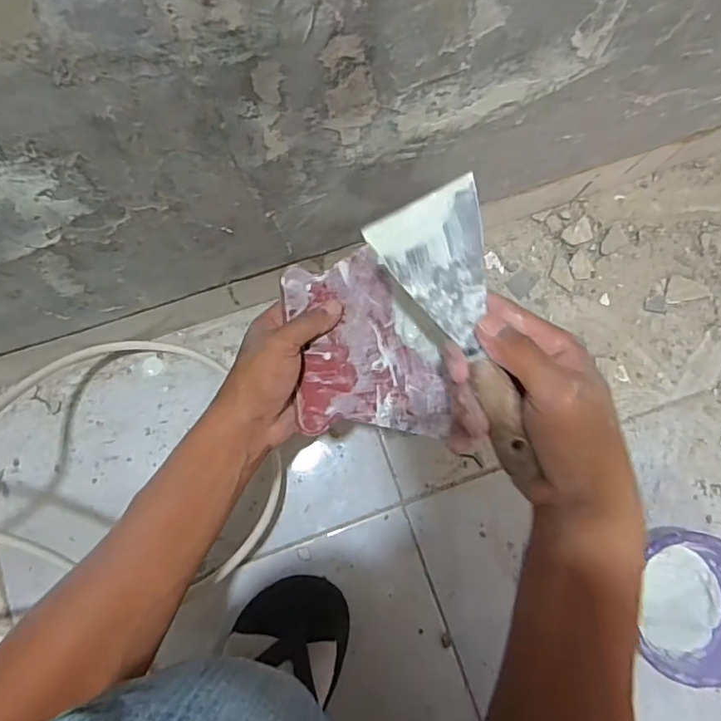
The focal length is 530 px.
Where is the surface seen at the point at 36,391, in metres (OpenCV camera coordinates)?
(-0.344, 0.032, 0.558)

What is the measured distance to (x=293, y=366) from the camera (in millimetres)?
385

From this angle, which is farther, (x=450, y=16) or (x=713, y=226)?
(x=713, y=226)

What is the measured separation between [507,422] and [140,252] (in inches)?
11.17

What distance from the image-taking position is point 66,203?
0.998ft

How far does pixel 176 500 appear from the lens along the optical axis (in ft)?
1.174

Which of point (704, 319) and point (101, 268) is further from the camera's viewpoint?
point (704, 319)

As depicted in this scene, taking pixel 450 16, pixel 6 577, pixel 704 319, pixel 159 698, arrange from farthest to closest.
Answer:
pixel 704 319
pixel 6 577
pixel 450 16
pixel 159 698

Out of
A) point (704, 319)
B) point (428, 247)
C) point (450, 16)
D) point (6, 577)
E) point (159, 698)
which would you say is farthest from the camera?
point (704, 319)

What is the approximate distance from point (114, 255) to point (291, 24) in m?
0.220

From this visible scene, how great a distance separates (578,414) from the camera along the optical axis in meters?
0.269

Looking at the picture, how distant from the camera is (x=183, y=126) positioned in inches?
10.79

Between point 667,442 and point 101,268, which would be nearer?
point 101,268

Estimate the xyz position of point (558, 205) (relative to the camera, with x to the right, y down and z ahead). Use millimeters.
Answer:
(227, -178, 599)

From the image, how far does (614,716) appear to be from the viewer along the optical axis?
28.6 cm

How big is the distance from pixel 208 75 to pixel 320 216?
0.184 metres

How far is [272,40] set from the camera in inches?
9.38

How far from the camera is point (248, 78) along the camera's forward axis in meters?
0.256

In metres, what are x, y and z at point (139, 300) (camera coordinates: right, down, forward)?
(-0.193, -0.053, 0.459)

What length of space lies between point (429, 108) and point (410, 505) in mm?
380

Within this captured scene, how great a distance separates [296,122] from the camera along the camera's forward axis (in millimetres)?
303

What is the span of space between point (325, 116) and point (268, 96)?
4.3 cm

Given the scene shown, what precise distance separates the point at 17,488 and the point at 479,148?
55.2cm
